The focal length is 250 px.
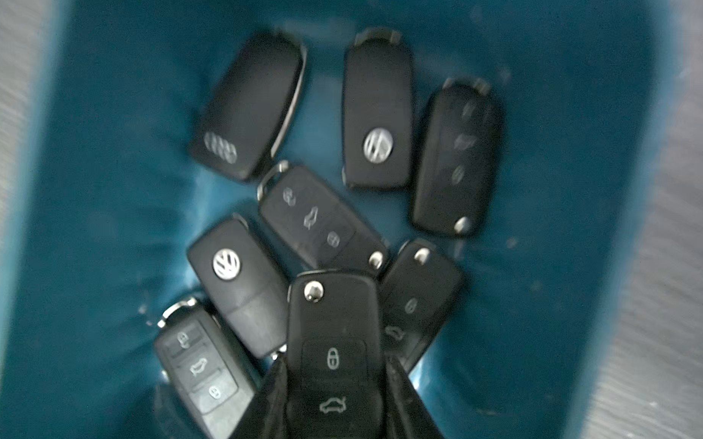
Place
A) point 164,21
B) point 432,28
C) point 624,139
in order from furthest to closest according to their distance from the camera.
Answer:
point 432,28
point 164,21
point 624,139

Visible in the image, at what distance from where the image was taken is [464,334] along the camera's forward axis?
0.369 feet

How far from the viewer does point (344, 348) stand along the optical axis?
0.262 feet

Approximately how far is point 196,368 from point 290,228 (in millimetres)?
70

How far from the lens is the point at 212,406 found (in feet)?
0.357

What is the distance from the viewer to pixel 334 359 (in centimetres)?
7.9

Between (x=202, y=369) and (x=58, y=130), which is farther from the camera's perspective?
(x=202, y=369)

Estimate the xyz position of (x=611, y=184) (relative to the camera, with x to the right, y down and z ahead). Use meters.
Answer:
(0.070, -0.009, 0.070)

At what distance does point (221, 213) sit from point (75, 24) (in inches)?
2.93

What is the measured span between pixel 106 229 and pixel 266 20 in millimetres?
106

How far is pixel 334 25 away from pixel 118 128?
3.85 inches

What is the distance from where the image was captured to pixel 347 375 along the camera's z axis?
0.255ft

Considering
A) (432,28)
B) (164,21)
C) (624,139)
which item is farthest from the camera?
(432,28)

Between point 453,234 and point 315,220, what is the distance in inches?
2.41

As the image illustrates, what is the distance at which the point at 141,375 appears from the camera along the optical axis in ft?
0.381

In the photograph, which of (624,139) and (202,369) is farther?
(202,369)

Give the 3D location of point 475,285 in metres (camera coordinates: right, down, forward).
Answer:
(0.054, 0.027, 0.113)

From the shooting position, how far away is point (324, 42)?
122 millimetres

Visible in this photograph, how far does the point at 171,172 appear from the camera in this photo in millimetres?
113

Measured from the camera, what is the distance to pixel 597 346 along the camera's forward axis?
0.067m

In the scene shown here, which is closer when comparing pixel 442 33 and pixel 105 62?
pixel 105 62

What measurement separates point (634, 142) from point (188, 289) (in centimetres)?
17.2

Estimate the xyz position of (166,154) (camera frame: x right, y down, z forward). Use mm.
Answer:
(-80, -26, 108)
